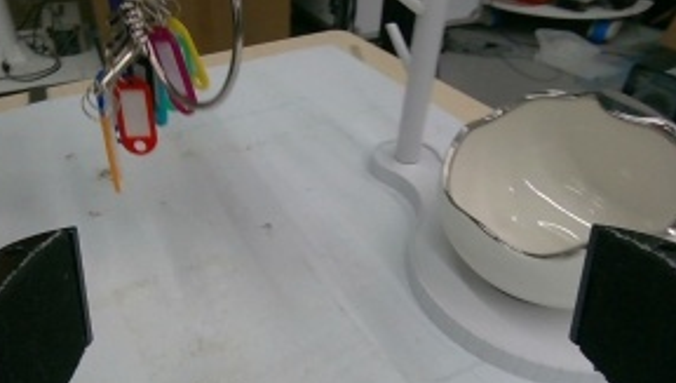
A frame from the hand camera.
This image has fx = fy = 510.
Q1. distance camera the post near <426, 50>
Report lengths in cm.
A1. 38.5 centimeters

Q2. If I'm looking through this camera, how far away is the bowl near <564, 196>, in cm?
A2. 34.9 centimeters

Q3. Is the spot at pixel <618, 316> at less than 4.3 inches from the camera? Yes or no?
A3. yes

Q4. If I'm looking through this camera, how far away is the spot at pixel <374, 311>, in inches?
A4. 12.5 inches

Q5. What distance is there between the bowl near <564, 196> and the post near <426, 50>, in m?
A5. 0.138 meters

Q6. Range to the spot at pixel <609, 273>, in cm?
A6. 8.9 centimeters

